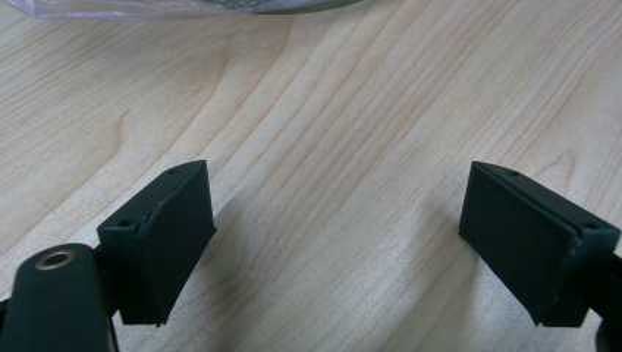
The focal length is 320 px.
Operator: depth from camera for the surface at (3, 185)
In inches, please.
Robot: 4.3 in.
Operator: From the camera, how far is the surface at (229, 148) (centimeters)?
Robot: 11.5 cm.
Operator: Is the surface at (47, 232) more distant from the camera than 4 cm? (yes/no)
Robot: Yes.
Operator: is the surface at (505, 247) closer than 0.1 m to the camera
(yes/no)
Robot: Yes.
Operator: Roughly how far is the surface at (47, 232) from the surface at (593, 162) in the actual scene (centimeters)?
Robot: 18.7 cm.
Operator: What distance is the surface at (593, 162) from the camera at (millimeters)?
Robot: 112 mm.
